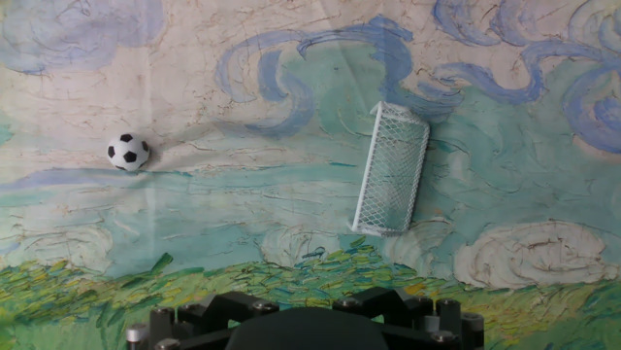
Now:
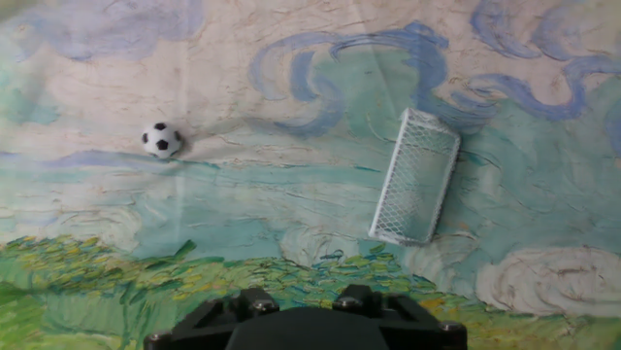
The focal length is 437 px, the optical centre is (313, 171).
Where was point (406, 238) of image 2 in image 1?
[387, 229]
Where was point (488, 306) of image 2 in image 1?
[467, 286]
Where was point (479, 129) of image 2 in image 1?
[446, 117]
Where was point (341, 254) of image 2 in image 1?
[322, 251]
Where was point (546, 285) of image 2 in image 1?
[519, 259]
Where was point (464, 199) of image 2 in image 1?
[436, 186]
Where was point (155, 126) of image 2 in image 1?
[121, 138]
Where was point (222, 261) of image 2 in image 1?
[202, 271]
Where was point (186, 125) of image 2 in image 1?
[153, 135]
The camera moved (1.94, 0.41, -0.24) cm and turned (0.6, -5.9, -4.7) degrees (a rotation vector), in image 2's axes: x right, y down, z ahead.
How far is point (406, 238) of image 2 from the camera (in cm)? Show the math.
In image 1: (387, 229)
Lens distortion: small
With the camera's turn undone = (387, 229) rotated by (-0.6, 5.9, 4.7) degrees = (429, 243)
Disparity in x = 429 − 406 = 23 px
Pixels from centre = 429 − 313 = 116 px
Depth = (focal length × move right − pixels from centre × move ahead) ÷ disparity = (437 × 1.94 − 116 × (-0.24)) ÷ 23 = (847.78 − (-27.84)) ÷ 23 = 875.62 ÷ 23 = 38.1 cm
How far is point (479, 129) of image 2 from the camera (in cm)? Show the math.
In image 1: (446, 117)
Lens distortion: small
With the camera's turn undone = (446, 117) rotated by (-0.6, 5.9, 4.7) degrees = (501, 133)
Disparity in x = 501 − 479 = 22 px
Pixels from centre = 501 − 313 = 188 px
Depth = (focal length × move right − pixels from centre × move ahead) ÷ disparity = (437 × 1.94 − 188 × (-0.24)) ÷ 22 = (847.78 − (-45.12)) ÷ 22 = 892.9 ÷ 22 = 40.6 cm
